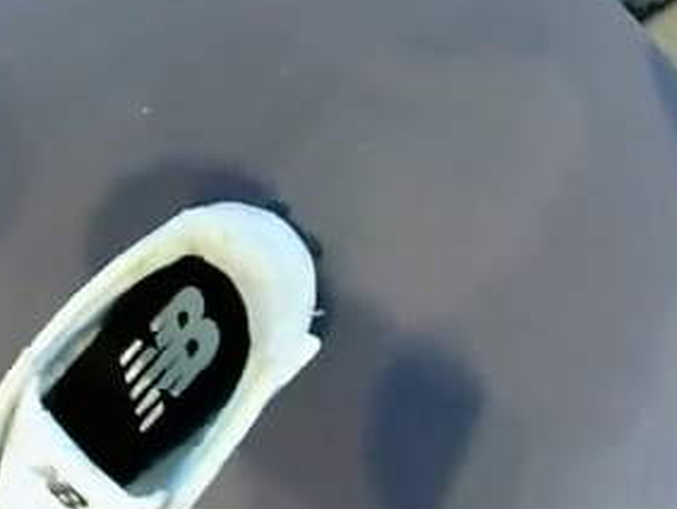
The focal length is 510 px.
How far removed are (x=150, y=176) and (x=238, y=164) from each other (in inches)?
1.76

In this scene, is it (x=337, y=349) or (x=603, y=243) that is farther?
(x=603, y=243)

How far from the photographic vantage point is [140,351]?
0.632ft

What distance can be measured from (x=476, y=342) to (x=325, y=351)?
84mm

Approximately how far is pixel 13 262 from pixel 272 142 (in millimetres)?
147

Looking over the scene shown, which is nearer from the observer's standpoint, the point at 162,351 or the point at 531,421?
the point at 162,351

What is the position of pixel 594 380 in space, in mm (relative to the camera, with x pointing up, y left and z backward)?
(-65, -163, -283)

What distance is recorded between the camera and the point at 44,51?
0.782 feet

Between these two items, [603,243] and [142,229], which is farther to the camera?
[603,243]

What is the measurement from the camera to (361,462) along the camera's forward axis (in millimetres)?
247

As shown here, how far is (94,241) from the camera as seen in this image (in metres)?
0.232

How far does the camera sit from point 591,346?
0.934ft

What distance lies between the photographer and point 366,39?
275 millimetres

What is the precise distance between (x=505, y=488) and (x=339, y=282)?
15.3cm

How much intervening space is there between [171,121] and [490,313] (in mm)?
194

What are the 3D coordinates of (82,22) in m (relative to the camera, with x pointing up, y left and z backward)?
(0.142, 0.131, -0.244)

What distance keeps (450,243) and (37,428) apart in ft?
0.707

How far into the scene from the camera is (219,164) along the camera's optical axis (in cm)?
24.9

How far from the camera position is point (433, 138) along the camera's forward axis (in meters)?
0.275

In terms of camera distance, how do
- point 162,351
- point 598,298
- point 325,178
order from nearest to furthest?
1. point 162,351
2. point 325,178
3. point 598,298

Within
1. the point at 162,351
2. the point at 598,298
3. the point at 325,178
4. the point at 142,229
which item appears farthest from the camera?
the point at 598,298

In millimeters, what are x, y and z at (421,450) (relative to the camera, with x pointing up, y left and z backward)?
(-100, -47, -255)

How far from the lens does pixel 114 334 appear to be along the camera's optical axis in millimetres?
192
